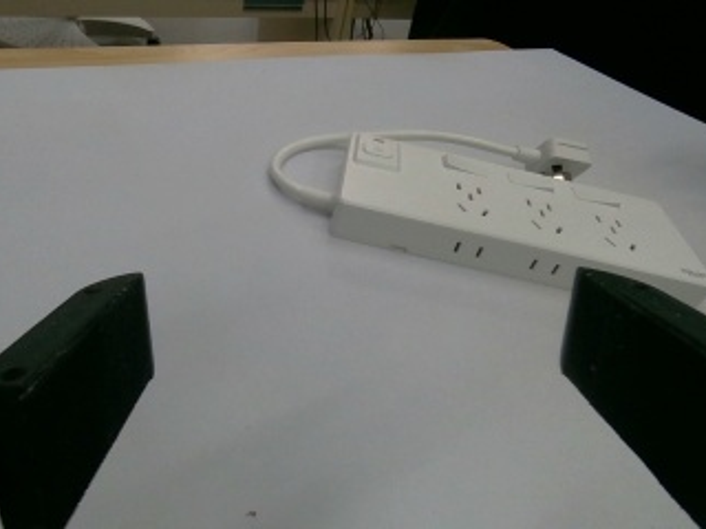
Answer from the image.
**If the power strip rolls and bumps the plug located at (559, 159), does the plug get pushed left or right as the camera sees it?**
right

**Which direction, right or left as seen by the camera, moves the power strip horizontally farther from the plug?**
left

